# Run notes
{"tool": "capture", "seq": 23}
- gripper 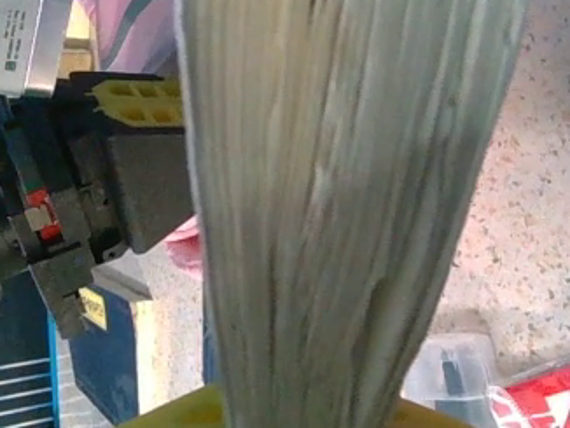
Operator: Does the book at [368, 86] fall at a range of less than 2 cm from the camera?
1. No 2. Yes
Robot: 1.
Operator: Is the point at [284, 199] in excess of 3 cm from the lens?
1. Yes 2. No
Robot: 1.
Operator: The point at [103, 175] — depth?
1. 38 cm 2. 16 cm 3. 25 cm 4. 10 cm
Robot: 3.
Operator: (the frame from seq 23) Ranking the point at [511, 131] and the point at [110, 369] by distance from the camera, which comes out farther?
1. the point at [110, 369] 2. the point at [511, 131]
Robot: 1.
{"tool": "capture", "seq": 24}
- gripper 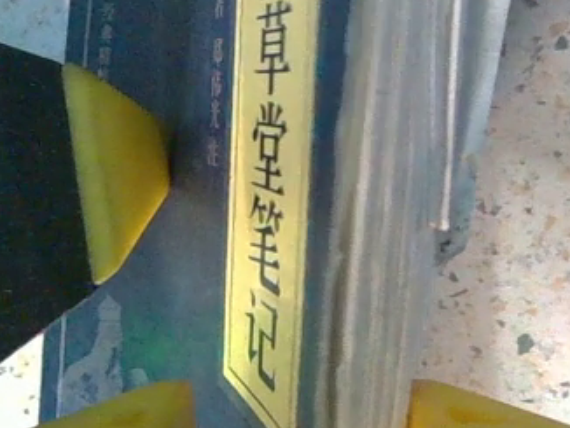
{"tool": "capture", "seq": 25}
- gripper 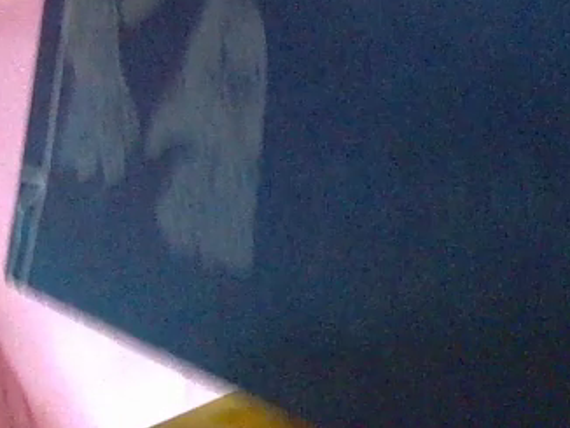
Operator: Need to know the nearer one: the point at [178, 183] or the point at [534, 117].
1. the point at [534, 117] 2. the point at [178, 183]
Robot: 1.
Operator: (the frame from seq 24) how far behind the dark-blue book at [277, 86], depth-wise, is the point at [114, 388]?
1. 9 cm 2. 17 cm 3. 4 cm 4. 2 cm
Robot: 1.
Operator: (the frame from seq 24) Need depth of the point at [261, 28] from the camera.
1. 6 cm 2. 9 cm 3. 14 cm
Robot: 2.
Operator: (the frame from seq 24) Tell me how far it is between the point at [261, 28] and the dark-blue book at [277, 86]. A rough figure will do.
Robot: 1 cm
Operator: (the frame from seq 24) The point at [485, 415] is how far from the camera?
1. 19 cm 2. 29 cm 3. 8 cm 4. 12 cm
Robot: 3.
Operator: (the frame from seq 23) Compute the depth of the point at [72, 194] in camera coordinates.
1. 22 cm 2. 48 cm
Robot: 1.
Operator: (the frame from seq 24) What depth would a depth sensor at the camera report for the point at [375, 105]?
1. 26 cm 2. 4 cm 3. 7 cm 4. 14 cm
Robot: 3.
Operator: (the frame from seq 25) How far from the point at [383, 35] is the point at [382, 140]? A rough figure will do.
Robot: 1 cm
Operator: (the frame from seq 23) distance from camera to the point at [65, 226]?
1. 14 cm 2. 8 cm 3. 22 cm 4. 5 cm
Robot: 3.
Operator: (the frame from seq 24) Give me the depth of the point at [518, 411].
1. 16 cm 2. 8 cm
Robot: 2.
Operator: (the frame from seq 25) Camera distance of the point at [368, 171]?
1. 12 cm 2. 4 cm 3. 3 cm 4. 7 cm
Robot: 4.
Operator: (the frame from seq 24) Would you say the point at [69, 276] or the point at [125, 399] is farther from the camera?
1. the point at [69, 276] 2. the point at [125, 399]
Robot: 1.
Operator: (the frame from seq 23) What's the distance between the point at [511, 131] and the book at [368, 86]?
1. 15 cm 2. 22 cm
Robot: 2.
